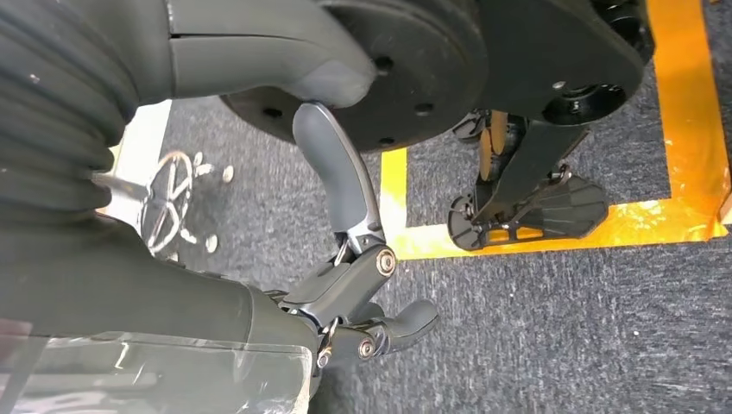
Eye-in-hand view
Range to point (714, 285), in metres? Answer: ~0.425m
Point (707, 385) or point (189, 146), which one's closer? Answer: point (707, 385)
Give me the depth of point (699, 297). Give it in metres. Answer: ~0.428m
